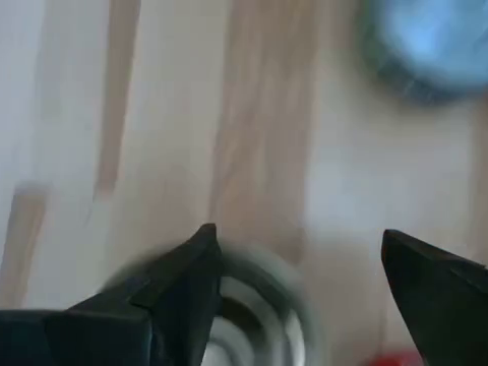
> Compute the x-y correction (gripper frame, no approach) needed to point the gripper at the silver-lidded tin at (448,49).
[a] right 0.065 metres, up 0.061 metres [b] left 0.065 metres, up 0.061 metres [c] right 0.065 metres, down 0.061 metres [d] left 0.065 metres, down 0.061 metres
[a] right 0.065 metres, up 0.061 metres
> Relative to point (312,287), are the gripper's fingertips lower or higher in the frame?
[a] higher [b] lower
[a] higher
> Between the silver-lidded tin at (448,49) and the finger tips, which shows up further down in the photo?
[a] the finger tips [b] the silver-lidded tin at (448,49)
[a] the finger tips
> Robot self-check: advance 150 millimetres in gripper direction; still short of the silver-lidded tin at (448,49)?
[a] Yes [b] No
[b] No
